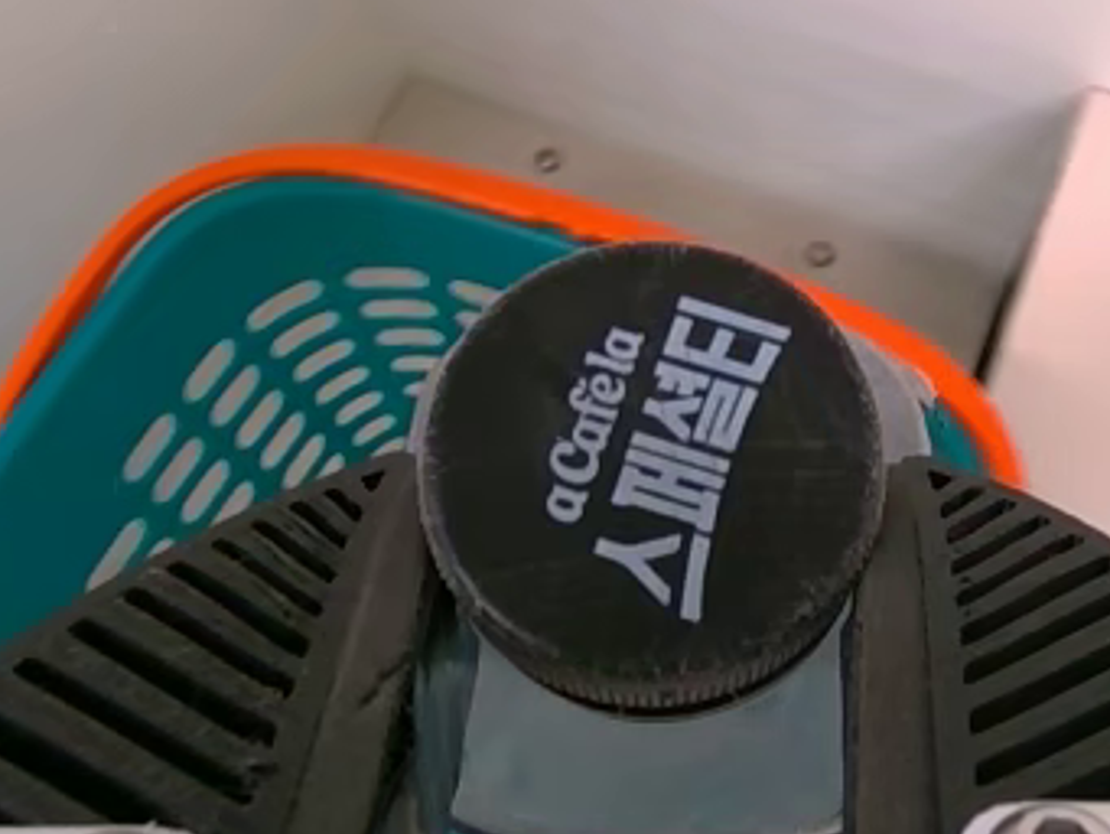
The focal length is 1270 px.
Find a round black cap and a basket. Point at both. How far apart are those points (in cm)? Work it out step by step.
Round black cap: at (652, 477), depth ~ 10.6 cm
Basket: at (245, 340), depth ~ 41.1 cm
Offset in the image plane ~ 15.5 cm
Depth offset = 41.1 - 10.6 = 30.5 cm
Straight-line distance = sqrt(offset in the image plane**2 + depth offset**2) = sqrt(15.5**2 + 30.5**2) = 34.2 cm
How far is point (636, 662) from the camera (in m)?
0.100
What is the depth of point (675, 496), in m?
0.105
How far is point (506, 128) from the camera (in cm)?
61.3
